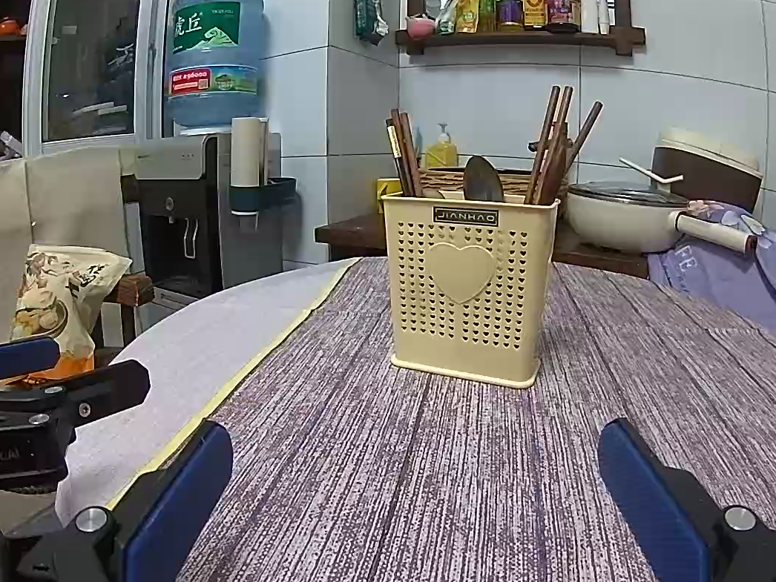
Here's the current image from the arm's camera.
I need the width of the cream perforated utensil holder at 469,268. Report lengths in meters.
Roughly 0.132 meters
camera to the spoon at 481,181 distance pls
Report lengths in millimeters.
Roughly 396 millimeters
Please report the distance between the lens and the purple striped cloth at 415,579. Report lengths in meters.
Roughly 0.191 meters
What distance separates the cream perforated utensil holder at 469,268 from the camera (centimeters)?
Roughly 36.4 centimeters
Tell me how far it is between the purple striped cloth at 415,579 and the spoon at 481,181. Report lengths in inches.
Roughly 12.6 inches
